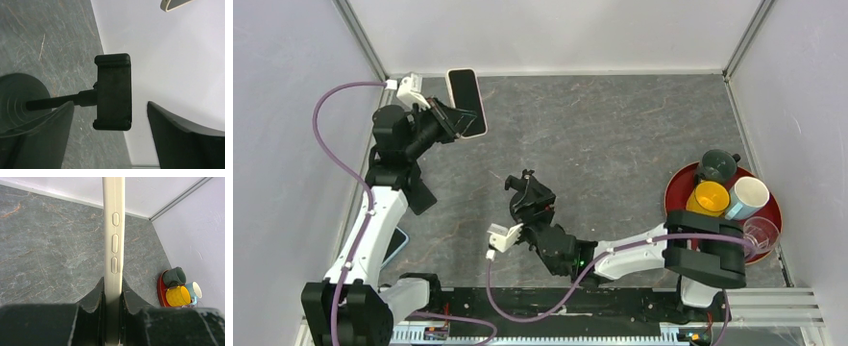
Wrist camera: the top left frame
What is the lateral distance, with direction, from the gripper tips to the black stand at (113,88)? Tell me briefly.
About 0.4 cm to the right, I think.

how far away is the black stand at (113,88) from the camera in this shot
Tell me briefly.
Somewhere near 14.4 cm.

